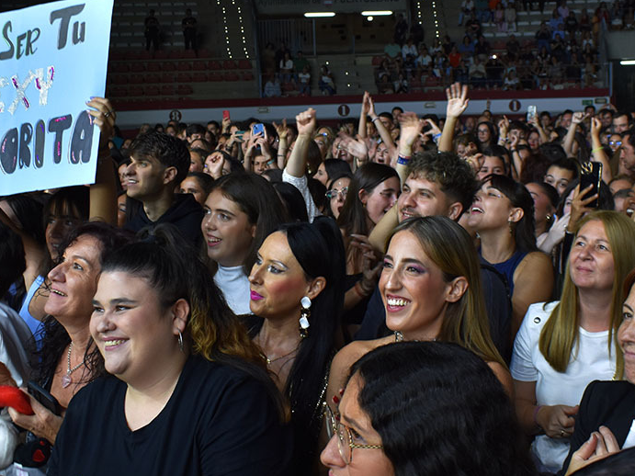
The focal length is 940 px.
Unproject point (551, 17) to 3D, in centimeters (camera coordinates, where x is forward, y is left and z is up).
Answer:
(2573, -642, 603)

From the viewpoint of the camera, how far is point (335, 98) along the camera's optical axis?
73.8 feet

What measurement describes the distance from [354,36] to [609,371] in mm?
25549

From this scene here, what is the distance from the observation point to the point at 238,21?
25603 mm

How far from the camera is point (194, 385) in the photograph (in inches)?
90.2

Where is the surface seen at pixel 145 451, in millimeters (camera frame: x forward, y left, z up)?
(2211, 403, -501)

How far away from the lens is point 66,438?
2370 mm

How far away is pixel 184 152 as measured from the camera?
4.98 metres

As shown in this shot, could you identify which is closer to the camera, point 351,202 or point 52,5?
point 52,5

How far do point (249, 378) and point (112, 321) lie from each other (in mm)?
372

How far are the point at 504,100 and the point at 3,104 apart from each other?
18.6m

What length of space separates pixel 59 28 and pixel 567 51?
2133 centimetres

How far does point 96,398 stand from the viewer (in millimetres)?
2408

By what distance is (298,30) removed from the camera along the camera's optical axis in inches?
1043

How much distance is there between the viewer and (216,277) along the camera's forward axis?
4.26 metres

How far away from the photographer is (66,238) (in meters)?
3.26

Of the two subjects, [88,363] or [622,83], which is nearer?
[88,363]

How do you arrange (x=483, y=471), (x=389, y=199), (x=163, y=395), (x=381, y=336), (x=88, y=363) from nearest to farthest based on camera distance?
(x=483, y=471)
(x=163, y=395)
(x=88, y=363)
(x=381, y=336)
(x=389, y=199)

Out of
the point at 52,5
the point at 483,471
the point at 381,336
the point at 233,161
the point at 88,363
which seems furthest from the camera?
the point at 233,161

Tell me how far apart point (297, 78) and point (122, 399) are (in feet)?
73.3

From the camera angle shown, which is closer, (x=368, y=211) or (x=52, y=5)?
(x=52, y=5)

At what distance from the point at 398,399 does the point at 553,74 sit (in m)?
21.8

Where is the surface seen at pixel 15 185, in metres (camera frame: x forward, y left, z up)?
(4.12, 1.33, 0.23)
